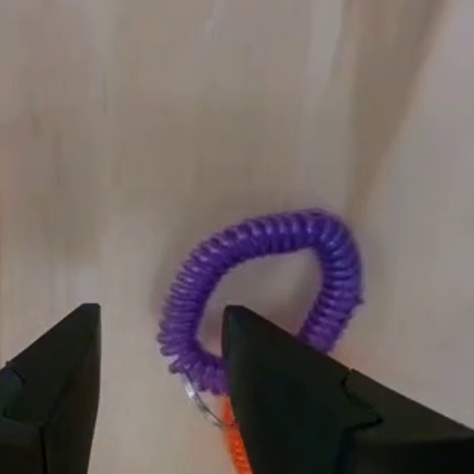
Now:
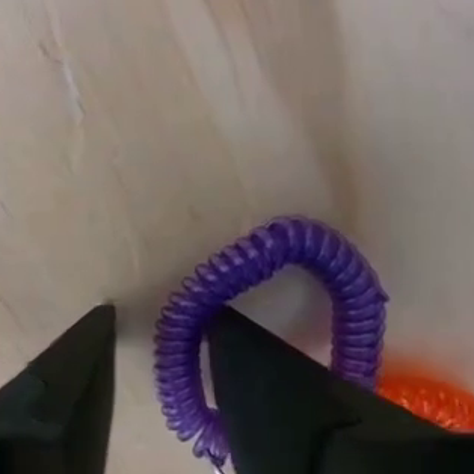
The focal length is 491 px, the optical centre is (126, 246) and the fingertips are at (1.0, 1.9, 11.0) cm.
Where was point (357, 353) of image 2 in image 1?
[320, 333]
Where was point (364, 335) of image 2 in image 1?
[332, 322]
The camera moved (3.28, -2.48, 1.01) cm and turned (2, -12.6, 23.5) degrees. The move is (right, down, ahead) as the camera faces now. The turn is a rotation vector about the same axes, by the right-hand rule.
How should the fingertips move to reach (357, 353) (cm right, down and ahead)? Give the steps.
In image 1: (320, 333)
Lens distortion: small
With the camera's turn undone = (320, 333) rotated by (-2, 12.6, -23.5) degrees = (484, 243)
Shift in x = 484 − 357 = 127 px
Pixels from centre = 484 − 126 = 358 px
Depth = (focal length × move right − pixels from centre × move ahead) ÷ shift = (491 × 3.28 − 358 × 1.01) ÷ 127 = (1610.48 − 361.58) ÷ 127 = 1248.9 ÷ 127 = 9.8 cm
Right of the camera = (x − centre x) × depth ÷ focal length = (357 − 126) × 9.8 ÷ 491 = 4.6 cm
Down from the camera = (y − centre y) × depth ÷ focal length = (353 − 246) × 9.8 ÷ 491 = 2.1 cm
Offset = (right, down, depth) − fingertips = (4.6, 2.1, 9.8) − (1.0, 1.9, 11.0) = (3.6, 0.2, -1.2) cm
Between the fingers? maybe
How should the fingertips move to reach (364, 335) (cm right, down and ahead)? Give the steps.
In image 1: (332, 322)
Lens distortion: small
With the camera's turn undone = (332, 322) rotated by (-2, 12.6, -23.5) degrees = (492, 226)
Shift in x = 492 − 364 = 128 px
Pixels from centre = 492 − 126 = 366 px
Depth = (focal length × move right − pixels from centre × move ahead) ÷ shift = (491 × 3.28 − 366 × 1.01) ÷ 128 = (1610.48 − 369.66) ÷ 128 = 1240.82 ÷ 128 = 9.7 cm
Right of the camera = (x − centre x) × depth ÷ focal length = (364 − 126) × 9.7 ÷ 491 = 4.7 cm
Down from the camera = (y − centre y) × depth ÷ focal length = (335 − 246) × 9.7 ÷ 491 = 1.8 cm
Offset = (right, down, depth) − fingertips = (4.7, 1.8, 9.7) − (1.0, 1.9, 11.0) = (3.7, -0.1, -1.3) cm
Between the fingers? maybe
